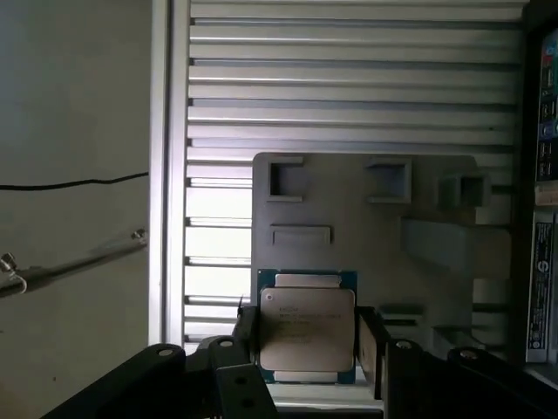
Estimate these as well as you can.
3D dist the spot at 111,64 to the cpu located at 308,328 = 131.6 cm
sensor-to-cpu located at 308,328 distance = 15.4 cm
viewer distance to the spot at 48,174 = 118.9 cm
